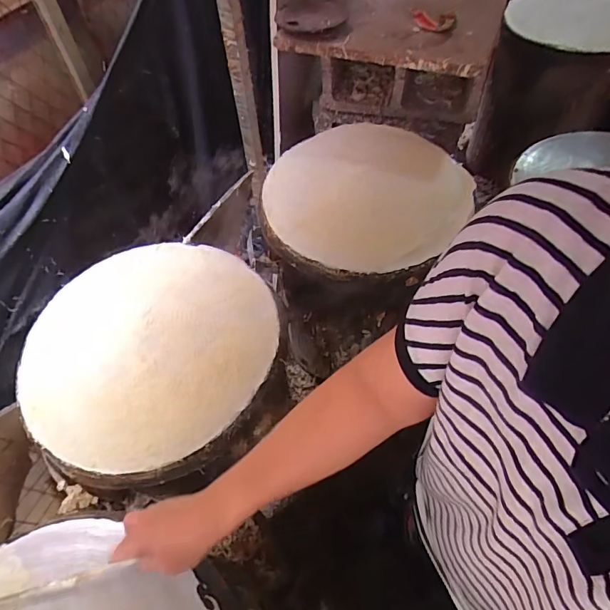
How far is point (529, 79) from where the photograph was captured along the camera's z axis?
1295 millimetres

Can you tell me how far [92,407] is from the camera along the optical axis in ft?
1.916

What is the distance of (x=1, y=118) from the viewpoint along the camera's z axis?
1.179 metres

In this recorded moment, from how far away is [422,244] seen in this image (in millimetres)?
708

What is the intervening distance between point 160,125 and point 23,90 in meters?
0.381

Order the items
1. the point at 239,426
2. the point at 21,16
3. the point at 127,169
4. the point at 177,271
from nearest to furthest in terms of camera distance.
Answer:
the point at 239,426, the point at 177,271, the point at 21,16, the point at 127,169

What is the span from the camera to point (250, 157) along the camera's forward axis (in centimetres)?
140.2

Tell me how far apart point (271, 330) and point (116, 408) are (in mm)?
233

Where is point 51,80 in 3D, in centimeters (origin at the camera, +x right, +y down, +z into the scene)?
(-73.3, -65.1, 126.1)

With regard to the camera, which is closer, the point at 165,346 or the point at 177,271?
the point at 165,346

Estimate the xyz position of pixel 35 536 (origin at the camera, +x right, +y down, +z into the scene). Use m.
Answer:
(-0.310, 0.267, 0.502)

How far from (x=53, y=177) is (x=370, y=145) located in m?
0.861

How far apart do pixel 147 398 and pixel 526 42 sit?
1.388 meters

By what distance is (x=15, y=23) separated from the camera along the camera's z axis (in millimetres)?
1108

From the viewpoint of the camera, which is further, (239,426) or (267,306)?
(267,306)

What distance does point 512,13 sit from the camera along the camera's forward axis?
4.255 ft

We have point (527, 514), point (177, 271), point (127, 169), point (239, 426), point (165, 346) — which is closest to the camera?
point (527, 514)

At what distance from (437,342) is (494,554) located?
0.161 metres

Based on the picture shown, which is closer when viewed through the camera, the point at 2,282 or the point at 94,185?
the point at 2,282

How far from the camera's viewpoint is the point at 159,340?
0.636 metres

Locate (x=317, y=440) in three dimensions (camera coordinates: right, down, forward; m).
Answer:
(0.012, 0.132, 0.423)

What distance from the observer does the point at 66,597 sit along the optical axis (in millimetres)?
459

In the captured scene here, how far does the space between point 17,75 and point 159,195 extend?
526mm
